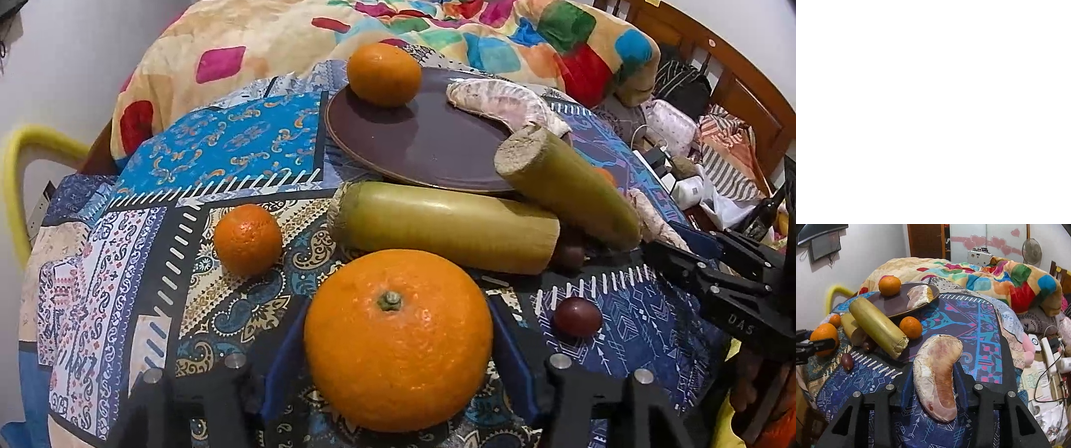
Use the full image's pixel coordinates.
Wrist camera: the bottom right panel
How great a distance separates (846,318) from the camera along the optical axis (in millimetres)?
168

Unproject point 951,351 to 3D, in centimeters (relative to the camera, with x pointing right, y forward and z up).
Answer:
(2.0, 12.8, -1.7)

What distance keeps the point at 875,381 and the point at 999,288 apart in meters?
0.535

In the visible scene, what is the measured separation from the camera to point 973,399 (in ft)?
0.207

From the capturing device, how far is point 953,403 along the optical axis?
0.086 meters

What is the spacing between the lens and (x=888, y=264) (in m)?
0.655

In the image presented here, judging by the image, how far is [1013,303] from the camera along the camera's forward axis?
0.387 m

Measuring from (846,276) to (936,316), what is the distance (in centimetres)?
151.5

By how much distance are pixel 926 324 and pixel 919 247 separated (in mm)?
2801

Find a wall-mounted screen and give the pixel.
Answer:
[824,246]

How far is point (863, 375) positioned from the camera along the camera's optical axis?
0.117 metres

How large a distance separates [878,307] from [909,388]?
0.224 metres

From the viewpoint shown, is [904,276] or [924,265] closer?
[904,276]

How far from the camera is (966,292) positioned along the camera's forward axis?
0.830 ft

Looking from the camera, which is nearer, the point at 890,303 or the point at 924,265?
the point at 890,303

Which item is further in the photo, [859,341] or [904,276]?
[904,276]

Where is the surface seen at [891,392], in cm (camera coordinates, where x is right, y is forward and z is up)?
(-2.9, 6.8, -3.9)

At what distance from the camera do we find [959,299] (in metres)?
0.242

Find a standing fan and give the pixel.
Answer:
(1031, 251)
